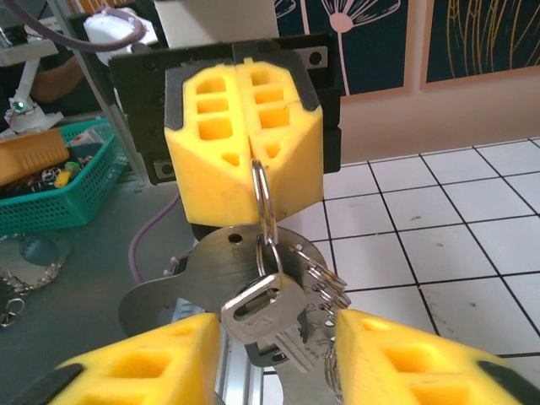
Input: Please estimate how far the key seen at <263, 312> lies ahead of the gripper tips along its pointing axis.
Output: about 7 mm
